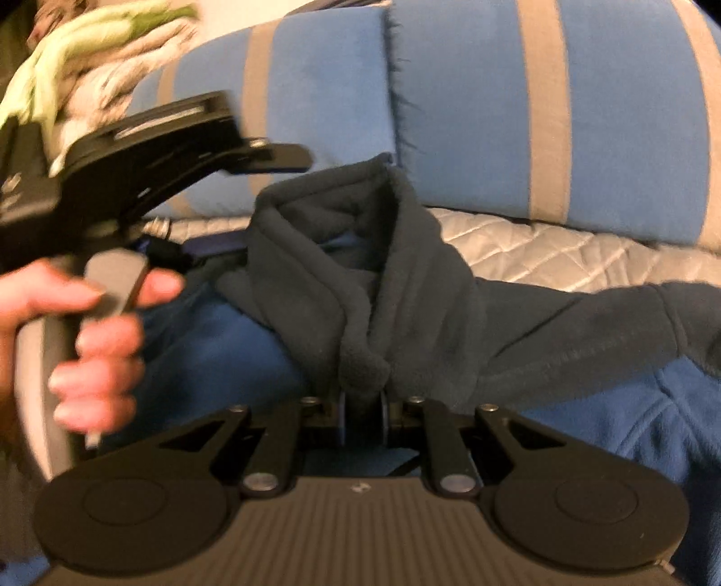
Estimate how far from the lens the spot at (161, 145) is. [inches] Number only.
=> 4.1
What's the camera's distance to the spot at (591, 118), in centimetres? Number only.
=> 24.1
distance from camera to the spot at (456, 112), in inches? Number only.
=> 12.3
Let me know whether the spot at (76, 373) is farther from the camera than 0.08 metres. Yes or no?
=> Yes
